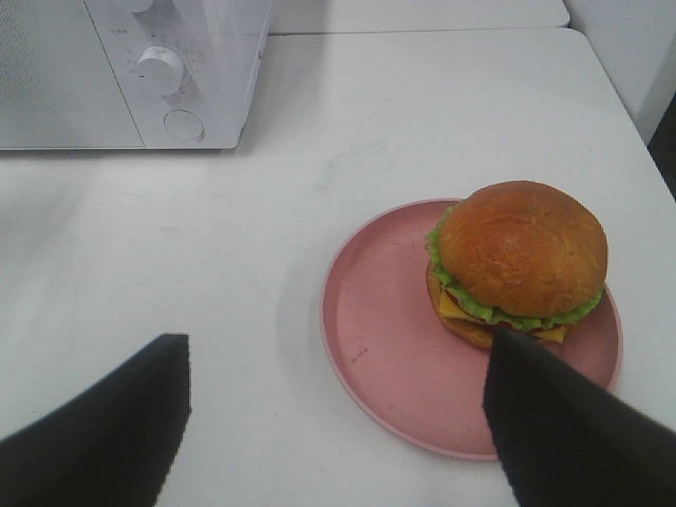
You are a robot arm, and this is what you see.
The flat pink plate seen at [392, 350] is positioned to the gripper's right.
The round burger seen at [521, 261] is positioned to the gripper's right.
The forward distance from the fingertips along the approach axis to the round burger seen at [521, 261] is 19.1 centimeters.
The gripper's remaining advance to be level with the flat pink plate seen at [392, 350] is 22.5 centimeters.
